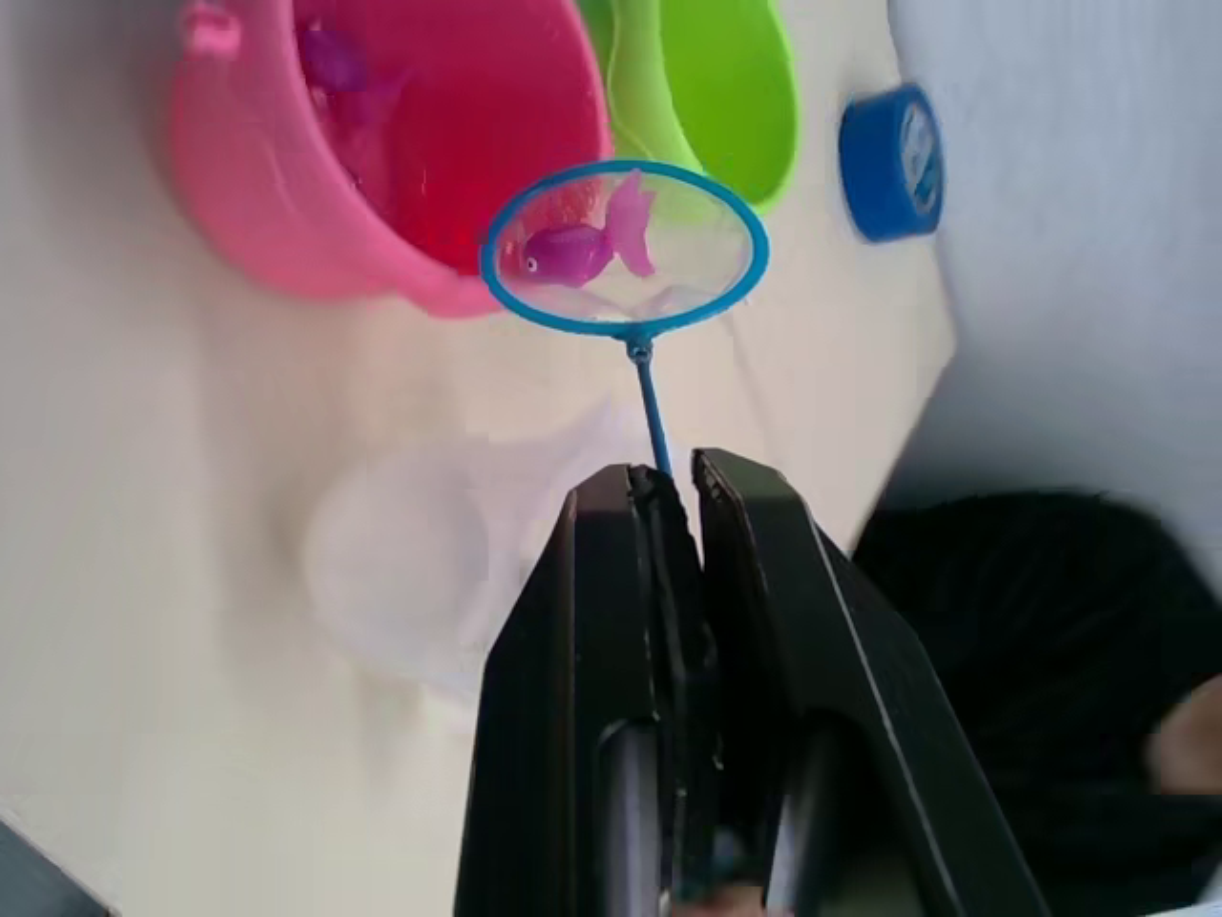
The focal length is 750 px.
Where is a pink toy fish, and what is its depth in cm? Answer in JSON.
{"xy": [566, 256], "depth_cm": 19.1}
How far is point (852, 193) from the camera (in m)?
0.57
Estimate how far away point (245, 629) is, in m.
0.23
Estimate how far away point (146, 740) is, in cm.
20.3
